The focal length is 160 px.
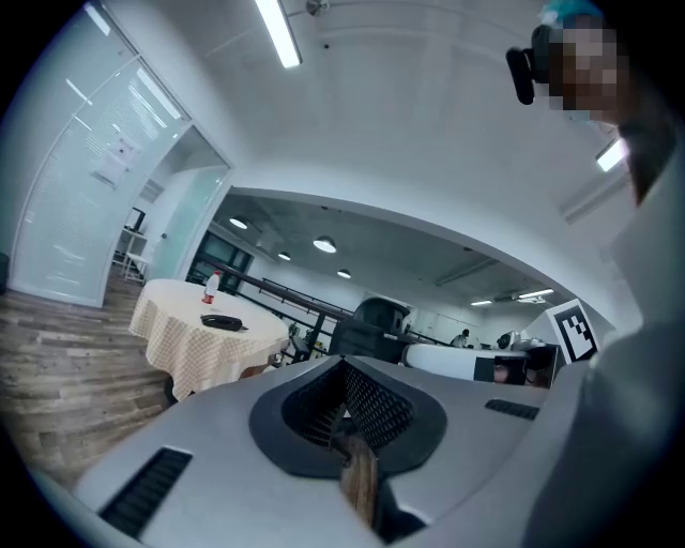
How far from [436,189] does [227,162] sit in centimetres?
285.7

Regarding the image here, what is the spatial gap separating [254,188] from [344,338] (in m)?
2.40

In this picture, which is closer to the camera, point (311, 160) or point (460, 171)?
point (460, 171)

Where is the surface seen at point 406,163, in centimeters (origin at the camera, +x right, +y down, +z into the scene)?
(81.5, -140.4, 170.1)

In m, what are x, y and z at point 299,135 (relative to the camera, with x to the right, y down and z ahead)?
(-0.699, -2.343, 2.153)

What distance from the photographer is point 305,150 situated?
204.0 centimetres

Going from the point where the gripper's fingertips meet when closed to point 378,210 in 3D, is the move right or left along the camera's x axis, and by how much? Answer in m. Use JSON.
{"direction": "right", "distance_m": 0.396}

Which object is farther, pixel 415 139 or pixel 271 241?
pixel 271 241

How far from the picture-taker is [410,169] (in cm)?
167.6

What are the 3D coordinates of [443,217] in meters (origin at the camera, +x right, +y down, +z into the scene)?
(1.086, -0.609, 1.488)

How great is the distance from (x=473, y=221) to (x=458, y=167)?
31.05 inches

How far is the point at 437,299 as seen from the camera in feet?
18.93

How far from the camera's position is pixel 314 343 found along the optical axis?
4.803 ft

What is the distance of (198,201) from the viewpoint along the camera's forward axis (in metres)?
1.84

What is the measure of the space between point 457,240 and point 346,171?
1.55m

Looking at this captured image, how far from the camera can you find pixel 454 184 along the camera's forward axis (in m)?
1.54

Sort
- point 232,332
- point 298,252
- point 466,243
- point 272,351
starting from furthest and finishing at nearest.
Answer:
1. point 298,252
2. point 466,243
3. point 272,351
4. point 232,332

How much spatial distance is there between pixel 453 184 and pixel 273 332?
7.700 feet

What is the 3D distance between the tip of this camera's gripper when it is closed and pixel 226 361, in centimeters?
79.3

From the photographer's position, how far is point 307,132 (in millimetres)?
2129

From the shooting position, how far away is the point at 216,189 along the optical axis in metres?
1.85

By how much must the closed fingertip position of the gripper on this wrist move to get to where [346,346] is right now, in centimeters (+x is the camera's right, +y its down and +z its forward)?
(1.6, 27.6, 60.0)

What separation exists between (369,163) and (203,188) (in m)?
2.50

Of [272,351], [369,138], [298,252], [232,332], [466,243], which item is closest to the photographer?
[232,332]

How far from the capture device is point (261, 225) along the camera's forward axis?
5.11 m

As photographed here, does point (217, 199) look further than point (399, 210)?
Yes

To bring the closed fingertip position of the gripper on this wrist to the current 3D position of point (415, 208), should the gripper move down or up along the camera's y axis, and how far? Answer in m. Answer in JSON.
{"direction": "up", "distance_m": 0.769}
